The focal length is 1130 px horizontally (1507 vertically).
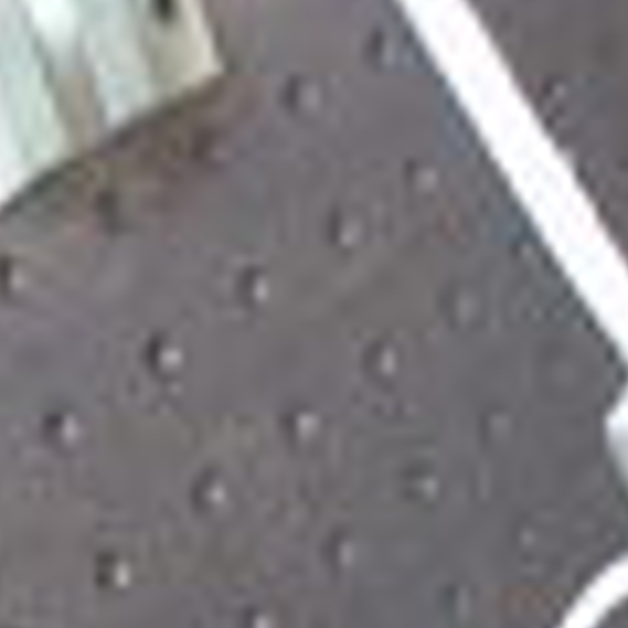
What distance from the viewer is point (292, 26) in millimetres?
262

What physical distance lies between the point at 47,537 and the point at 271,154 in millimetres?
82

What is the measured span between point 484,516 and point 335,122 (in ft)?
0.275

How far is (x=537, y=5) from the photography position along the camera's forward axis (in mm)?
300

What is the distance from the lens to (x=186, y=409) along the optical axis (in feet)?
0.804

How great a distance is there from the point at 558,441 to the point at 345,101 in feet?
0.299

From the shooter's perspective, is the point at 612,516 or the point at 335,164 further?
the point at 612,516

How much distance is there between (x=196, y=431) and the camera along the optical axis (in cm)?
24.6

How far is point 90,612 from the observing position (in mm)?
232

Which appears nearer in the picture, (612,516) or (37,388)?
(37,388)

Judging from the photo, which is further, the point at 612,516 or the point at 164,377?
the point at 612,516

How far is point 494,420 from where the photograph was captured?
29.0 centimetres

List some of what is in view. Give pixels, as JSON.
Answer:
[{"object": "cord", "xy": [580, 612]}]

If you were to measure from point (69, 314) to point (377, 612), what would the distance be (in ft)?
0.301

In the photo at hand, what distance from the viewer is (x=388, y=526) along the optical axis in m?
0.270

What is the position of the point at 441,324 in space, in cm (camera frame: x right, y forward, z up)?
(3.2, 28.0, -0.2)

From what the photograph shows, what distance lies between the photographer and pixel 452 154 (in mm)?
284

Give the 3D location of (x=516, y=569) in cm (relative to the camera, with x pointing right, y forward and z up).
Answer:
(5.3, 28.8, -5.0)
